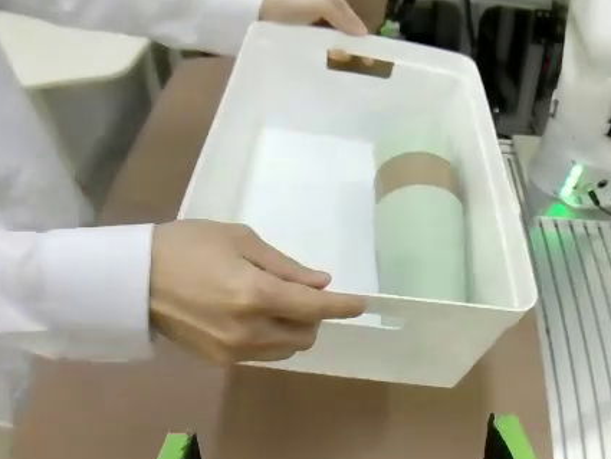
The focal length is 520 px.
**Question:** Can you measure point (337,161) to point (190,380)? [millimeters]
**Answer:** That's roughly 301 millimeters.

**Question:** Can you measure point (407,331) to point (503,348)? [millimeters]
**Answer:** That's roughly 251 millimeters.

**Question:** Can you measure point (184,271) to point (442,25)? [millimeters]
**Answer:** That's roughly 2475 millimeters.

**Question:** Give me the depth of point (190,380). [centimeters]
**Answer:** About 54.9 centimeters from the camera.

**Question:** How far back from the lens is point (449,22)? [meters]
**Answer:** 2.358 meters or so.

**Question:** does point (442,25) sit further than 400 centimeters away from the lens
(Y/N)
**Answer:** N

